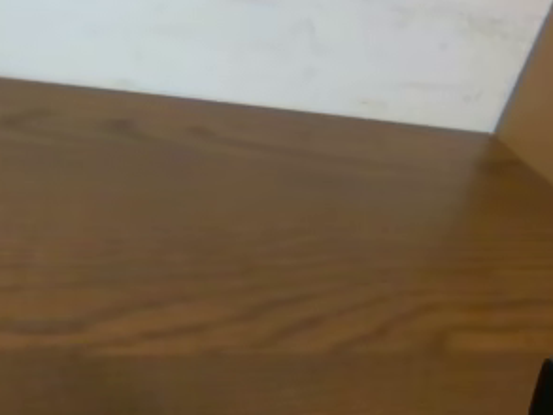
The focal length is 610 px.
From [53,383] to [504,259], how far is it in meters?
0.352

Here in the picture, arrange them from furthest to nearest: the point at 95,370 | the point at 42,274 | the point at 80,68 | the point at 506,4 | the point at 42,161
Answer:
the point at 506,4, the point at 80,68, the point at 42,161, the point at 42,274, the point at 95,370

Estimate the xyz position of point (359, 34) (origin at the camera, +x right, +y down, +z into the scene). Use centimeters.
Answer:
(8.2, -17.4, 62.5)

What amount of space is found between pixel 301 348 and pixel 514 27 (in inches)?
19.11

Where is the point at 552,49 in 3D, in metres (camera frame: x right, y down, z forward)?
(0.283, -0.164, 0.663)

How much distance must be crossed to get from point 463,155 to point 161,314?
0.428 metres

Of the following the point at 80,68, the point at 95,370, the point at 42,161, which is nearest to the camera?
the point at 95,370

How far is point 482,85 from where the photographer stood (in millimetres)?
700

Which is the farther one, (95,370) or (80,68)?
(80,68)

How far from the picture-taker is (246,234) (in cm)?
42.3

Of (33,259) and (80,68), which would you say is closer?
(33,259)

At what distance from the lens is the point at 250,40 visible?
0.595 m

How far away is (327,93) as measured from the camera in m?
0.651

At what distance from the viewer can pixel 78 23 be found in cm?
53.8

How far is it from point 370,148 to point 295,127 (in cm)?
7.6

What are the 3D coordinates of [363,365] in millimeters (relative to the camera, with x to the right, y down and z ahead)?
(46, 86, 344)

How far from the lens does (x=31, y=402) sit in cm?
26.3

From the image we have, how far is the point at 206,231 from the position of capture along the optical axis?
0.415 m

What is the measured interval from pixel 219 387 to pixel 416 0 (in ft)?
1.527

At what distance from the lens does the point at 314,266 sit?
16.24 inches

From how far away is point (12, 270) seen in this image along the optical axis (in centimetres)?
33.1

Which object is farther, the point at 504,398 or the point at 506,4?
the point at 506,4

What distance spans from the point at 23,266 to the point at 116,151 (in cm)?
16.0
